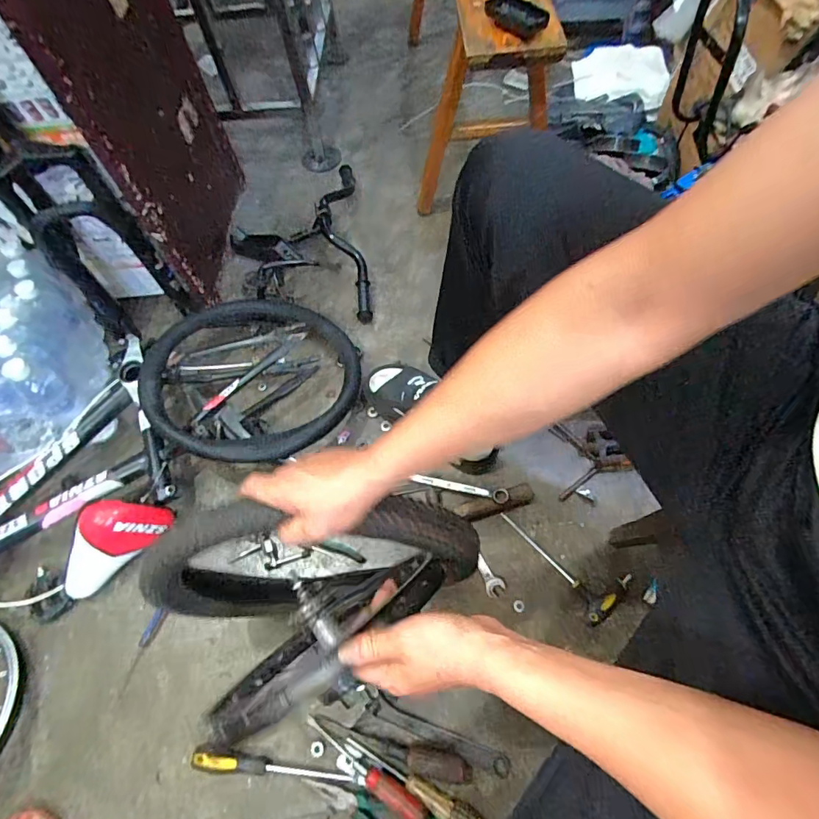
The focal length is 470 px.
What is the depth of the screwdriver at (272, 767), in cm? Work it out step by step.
Opposite edges: (190, 764), (350, 776)
True span across the line of sight ≈ 21.8 cm
Span in the image = √((350 − 190)² + (776 − 764)²) = 160 px
Distance = focal length × true span ÷ span in the image = 470 × 21.8 ÷ 160 = 64.0 cm
